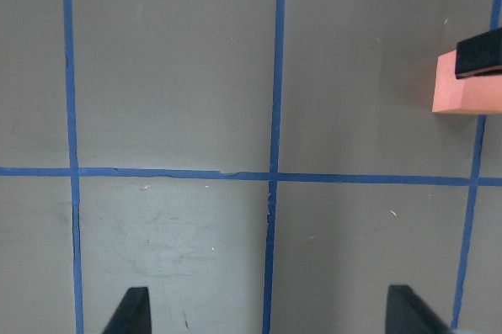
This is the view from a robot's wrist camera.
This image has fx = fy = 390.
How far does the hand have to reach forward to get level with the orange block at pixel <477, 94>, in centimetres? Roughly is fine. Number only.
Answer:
27
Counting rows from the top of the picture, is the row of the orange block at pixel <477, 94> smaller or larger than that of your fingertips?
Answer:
smaller
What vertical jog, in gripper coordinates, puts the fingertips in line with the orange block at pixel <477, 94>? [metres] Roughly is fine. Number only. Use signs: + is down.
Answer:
-0.09
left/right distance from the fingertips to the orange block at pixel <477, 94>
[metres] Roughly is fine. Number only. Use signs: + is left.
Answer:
-0.22
